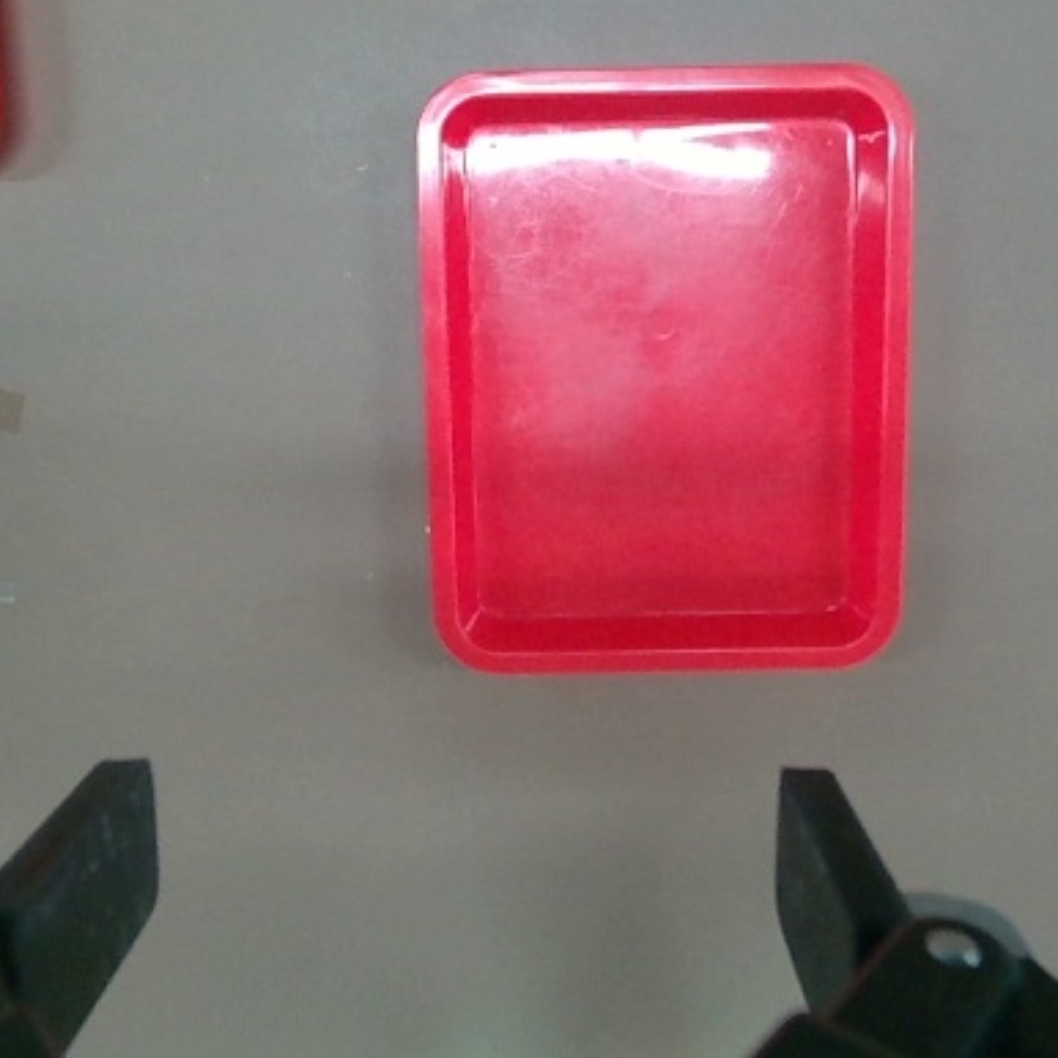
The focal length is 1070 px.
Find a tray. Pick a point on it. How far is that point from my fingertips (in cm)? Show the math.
Where the fingertips would meet: at (477, 790), depth ≈ 16.4 cm
Tray: at (667, 371), depth ≈ 60.6 cm
Forward = object depth − fingertip depth = 60.6 − 16.4 = 44.2 cm
Right of the fingertips ≈ 7.9 cm
Down from the fingertips ≈ -7.9 cm
Distance = √(forward² + right² + down²) = √(44.2² + 7.9² + (-7.9)²) = 45.6 cm
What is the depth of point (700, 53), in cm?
58.3
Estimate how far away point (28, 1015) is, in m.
0.11
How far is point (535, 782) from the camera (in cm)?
64.5
